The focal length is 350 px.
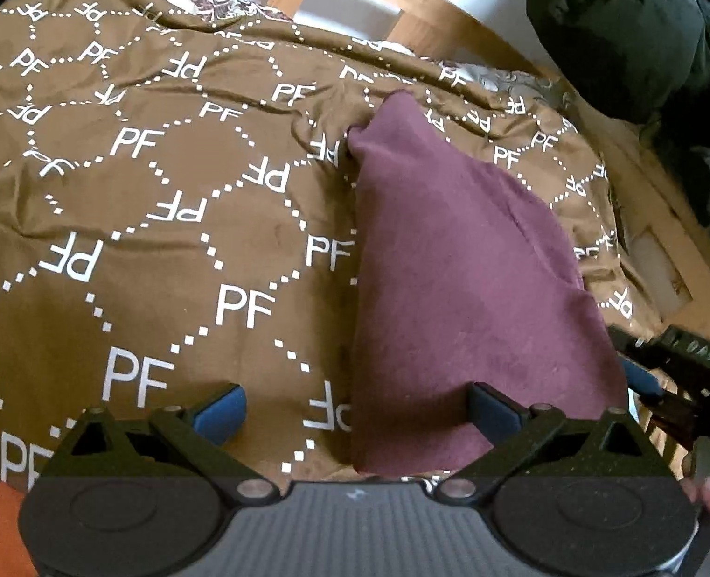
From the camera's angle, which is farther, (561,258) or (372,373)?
(561,258)

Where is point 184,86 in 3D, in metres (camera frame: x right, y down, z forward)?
(-0.137, -0.164, 0.218)

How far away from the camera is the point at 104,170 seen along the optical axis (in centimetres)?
16.3

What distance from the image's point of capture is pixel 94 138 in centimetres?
16.6

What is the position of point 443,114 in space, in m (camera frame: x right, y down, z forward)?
(0.096, -0.191, 0.335)

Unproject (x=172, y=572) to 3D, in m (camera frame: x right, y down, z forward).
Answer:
(-0.027, 0.041, 0.032)

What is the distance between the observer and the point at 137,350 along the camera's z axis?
0.14m

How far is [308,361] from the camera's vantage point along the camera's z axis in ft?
0.57

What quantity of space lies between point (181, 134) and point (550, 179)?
0.38 meters

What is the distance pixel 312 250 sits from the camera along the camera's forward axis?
211 mm

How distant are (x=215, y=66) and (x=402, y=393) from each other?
287 millimetres

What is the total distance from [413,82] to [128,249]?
317 mm

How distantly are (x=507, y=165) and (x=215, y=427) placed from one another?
0.38 m

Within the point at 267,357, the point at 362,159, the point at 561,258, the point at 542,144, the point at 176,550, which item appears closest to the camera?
the point at 176,550

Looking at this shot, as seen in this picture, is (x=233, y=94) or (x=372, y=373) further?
(x=233, y=94)

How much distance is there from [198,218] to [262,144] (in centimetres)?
8.5

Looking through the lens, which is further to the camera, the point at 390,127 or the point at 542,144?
the point at 542,144

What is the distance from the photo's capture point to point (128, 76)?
19.8cm

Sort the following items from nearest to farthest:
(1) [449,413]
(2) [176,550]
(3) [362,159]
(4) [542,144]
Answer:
(2) [176,550] < (1) [449,413] < (3) [362,159] < (4) [542,144]

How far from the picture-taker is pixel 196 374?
145mm

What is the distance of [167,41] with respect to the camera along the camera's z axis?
0.21m

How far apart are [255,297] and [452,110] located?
0.976ft

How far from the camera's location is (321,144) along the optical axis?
255mm
